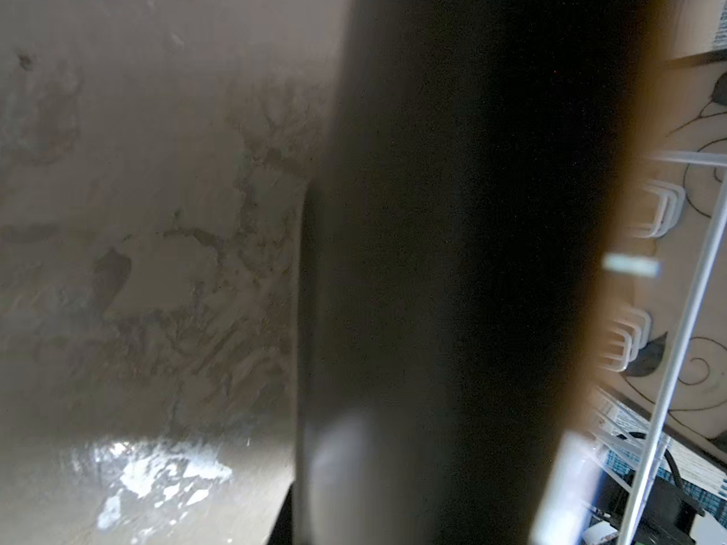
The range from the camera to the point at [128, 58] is 10.3cm.
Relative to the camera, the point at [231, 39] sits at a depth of 12.1cm.
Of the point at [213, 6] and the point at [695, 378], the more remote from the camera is the point at [695, 378].
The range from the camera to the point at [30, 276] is 9.7cm.
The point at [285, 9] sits 13.1cm from the camera.
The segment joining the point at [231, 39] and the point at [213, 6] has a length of 0.9cm.
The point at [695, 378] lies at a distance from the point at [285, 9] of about 31.1cm.
